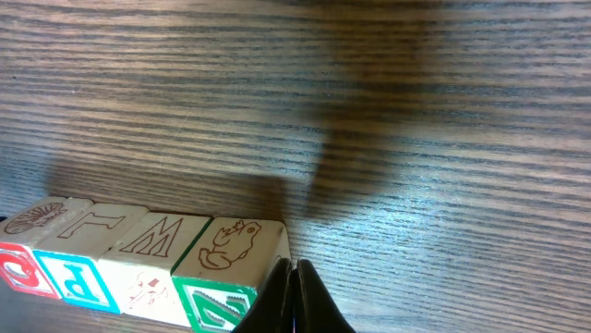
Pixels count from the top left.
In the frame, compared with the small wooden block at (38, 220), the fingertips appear lower.
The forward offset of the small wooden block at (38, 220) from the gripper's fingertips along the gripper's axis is 0.03 metres.
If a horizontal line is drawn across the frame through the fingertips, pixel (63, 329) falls below it.
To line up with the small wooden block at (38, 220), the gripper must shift left.
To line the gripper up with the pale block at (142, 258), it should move 0.05 metres left and 0.00 metres up.
